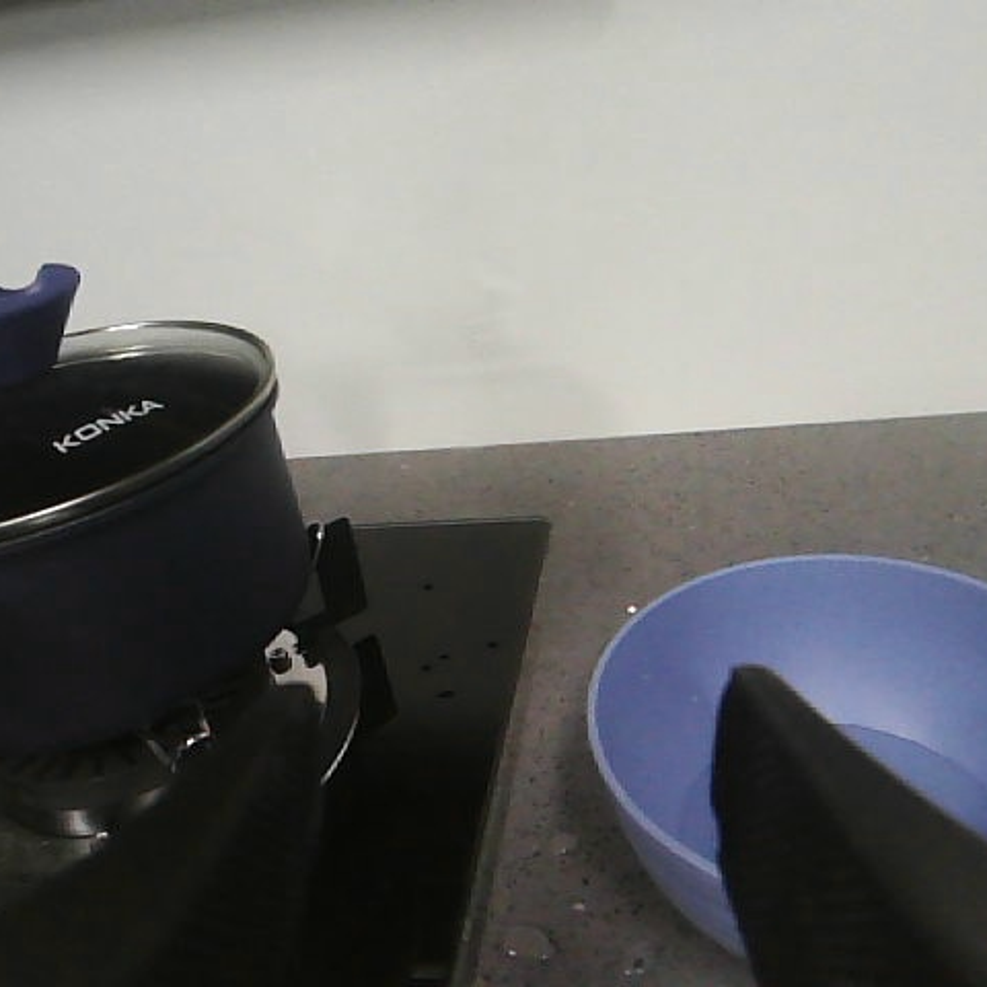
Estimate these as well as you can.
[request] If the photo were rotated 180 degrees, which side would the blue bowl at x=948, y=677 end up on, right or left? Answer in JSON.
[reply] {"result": "left"}
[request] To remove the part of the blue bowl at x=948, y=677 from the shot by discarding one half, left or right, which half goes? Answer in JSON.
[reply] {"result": "right"}
